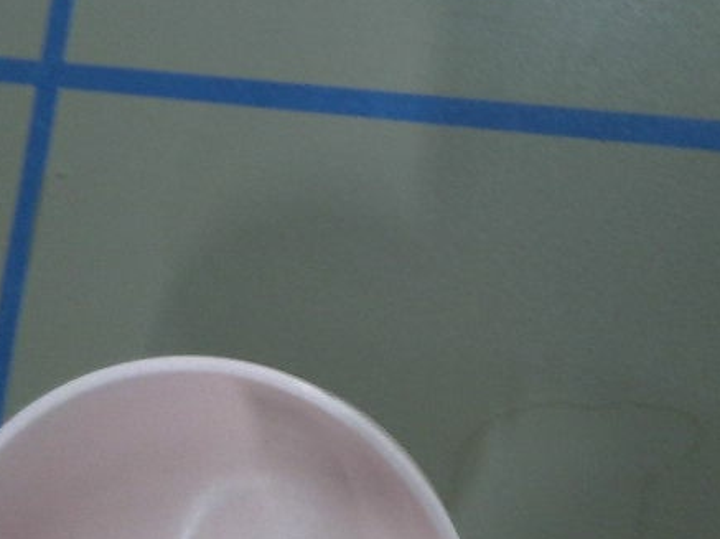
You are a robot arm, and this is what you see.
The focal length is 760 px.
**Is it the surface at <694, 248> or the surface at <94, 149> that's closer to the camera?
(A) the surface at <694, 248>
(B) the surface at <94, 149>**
A

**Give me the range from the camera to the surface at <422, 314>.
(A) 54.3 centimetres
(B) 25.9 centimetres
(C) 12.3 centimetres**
B

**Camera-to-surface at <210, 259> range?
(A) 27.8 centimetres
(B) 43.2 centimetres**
A

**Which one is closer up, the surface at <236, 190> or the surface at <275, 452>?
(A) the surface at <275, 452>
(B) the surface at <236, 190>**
A

